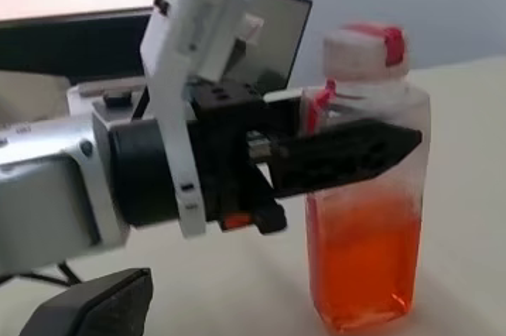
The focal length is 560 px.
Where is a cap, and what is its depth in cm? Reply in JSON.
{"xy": [362, 52], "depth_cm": 25.2}
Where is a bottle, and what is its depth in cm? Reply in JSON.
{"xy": [362, 225], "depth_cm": 29.0}
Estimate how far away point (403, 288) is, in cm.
32.5
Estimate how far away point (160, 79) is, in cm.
22.5
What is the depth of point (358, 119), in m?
0.257
